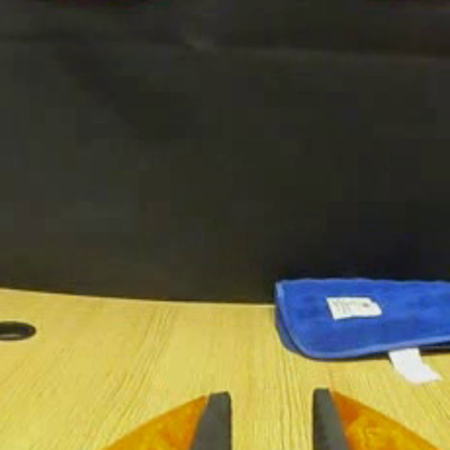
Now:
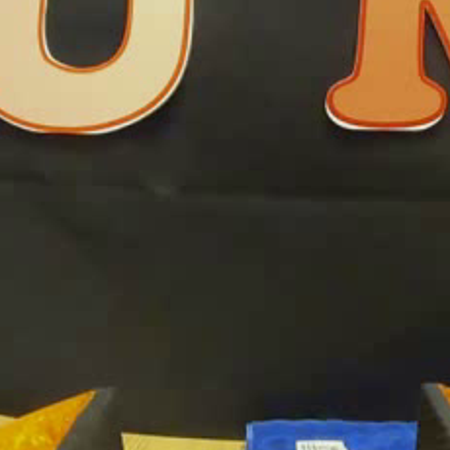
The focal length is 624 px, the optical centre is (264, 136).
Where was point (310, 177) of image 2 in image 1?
[340, 32]
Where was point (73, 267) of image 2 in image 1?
[108, 127]
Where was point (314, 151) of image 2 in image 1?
[345, 8]
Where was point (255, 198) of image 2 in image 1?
[288, 56]
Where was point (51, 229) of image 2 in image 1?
[87, 91]
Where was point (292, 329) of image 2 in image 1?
[321, 184]
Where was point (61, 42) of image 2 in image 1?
out of view
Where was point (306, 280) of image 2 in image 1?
[336, 136]
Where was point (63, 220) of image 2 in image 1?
[99, 80]
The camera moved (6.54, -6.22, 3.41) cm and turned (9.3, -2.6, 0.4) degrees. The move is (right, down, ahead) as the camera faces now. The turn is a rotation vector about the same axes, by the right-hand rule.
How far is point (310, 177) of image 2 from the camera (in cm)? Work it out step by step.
In image 1: (340, 32)
Lens distortion: too large to triangulate
Depth by eye ≈ 63.3 cm
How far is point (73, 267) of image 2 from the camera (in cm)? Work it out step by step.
In image 1: (108, 127)
Lens distortion: too large to triangulate
Depth by eye ≈ 64.9 cm
